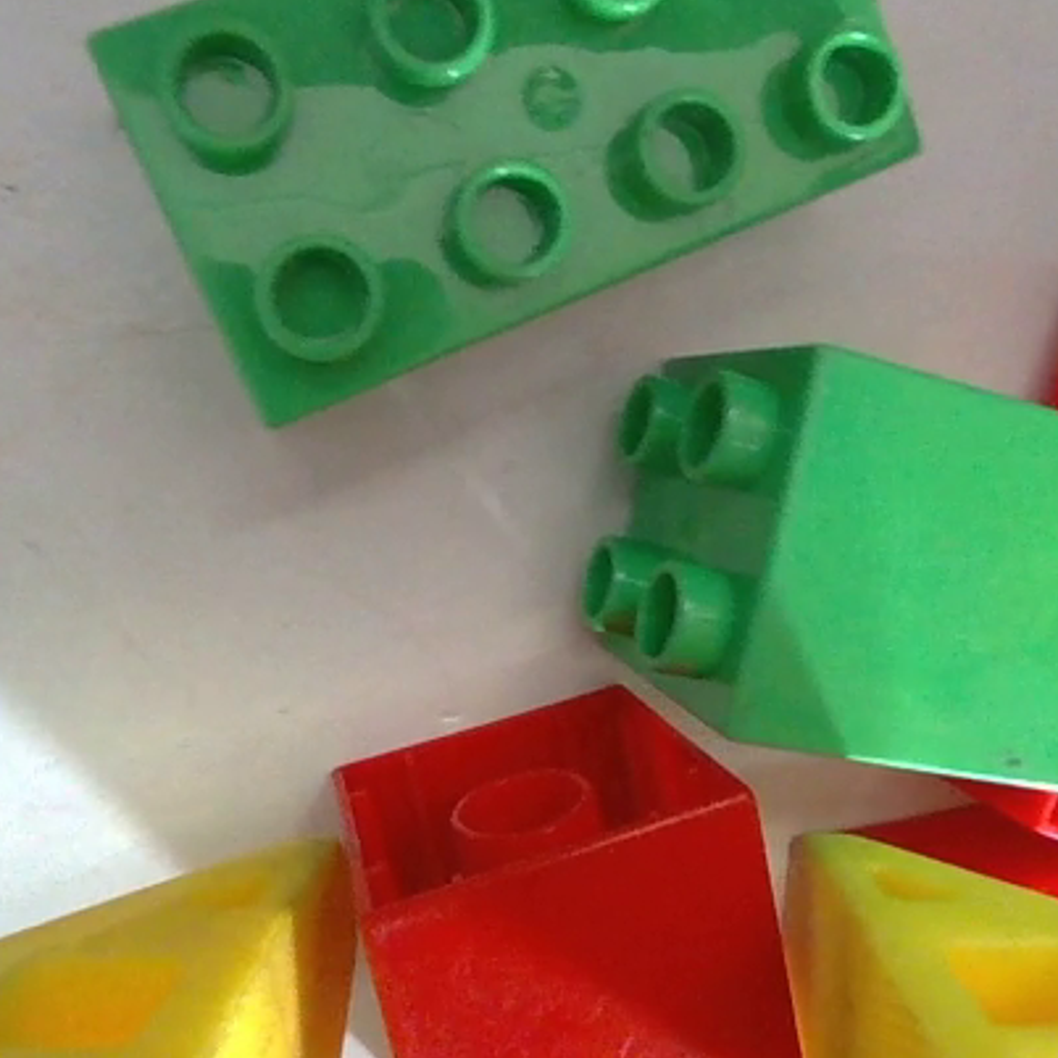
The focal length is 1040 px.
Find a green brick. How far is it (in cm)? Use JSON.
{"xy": [411, 138], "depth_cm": 7.9}
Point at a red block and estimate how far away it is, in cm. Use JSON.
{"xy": [577, 951], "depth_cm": 7.7}
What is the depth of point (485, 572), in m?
0.105
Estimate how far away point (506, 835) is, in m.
0.084
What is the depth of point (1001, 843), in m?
0.113
